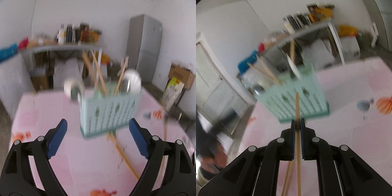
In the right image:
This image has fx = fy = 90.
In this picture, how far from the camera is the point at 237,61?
Roughly 4.8 ft
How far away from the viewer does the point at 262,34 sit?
Roughly 6.3 ft
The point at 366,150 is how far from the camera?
Roughly 0.4 ft
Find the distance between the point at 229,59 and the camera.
Roughly 4.3 ft
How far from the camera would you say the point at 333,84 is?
Roughly 1.1 ft
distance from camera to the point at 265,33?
Roughly 6.5 ft
